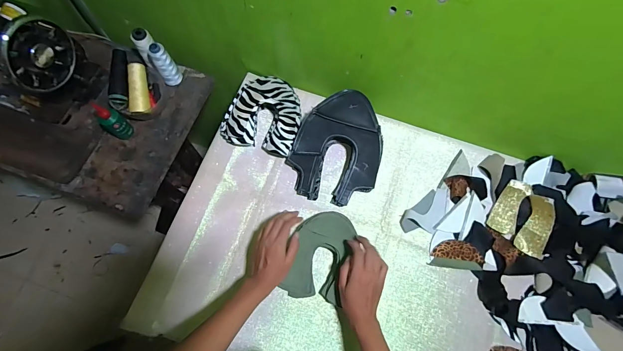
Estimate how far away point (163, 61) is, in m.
0.702
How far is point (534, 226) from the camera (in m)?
0.628
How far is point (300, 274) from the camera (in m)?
0.589
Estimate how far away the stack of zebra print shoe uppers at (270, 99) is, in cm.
70.5
